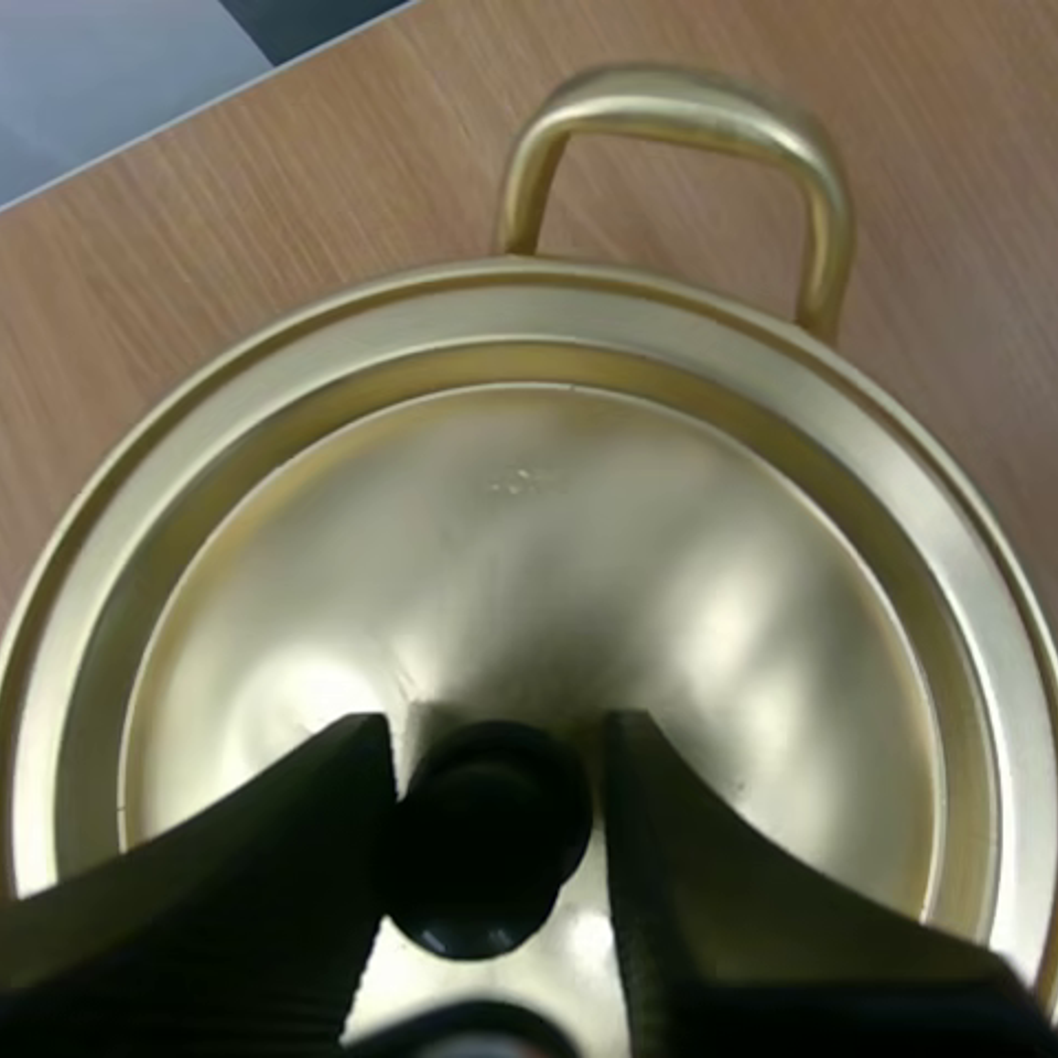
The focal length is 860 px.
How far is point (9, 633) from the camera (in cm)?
13.7
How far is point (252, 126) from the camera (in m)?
0.215
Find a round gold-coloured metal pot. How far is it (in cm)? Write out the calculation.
Position in the image: (523, 486)
Opposite edges: (103, 465), (1015, 559)
Apparent size = √((1015 - 103)² + (559 - 465)²) = 917 px
Actual size ≈ 14.6 cm
Distance = focal length × actual size / apparent size = 860 × 14.6 / 917 = 13.7 cm
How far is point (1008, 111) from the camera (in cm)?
20.7
